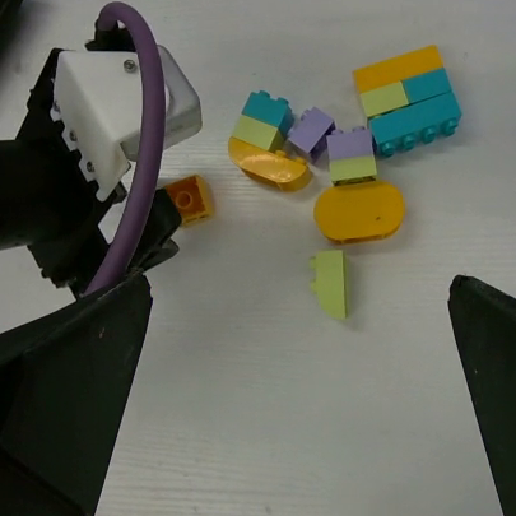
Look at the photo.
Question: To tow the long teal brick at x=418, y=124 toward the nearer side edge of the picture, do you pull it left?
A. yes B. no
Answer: B

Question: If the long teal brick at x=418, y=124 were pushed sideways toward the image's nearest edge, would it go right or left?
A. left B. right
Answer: B

